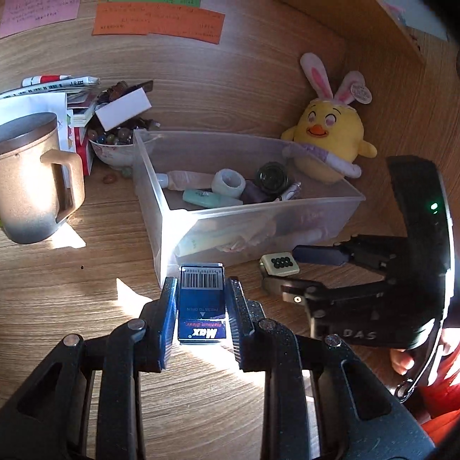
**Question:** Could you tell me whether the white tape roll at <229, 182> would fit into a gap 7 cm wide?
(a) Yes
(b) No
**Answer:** a

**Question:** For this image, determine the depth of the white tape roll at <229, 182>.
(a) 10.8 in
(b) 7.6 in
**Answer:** a

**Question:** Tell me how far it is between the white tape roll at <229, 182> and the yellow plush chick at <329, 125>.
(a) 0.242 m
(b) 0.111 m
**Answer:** a

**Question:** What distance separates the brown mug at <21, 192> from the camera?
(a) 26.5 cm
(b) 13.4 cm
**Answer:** b

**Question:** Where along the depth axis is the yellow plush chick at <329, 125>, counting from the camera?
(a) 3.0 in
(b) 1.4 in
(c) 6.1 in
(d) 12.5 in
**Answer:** d

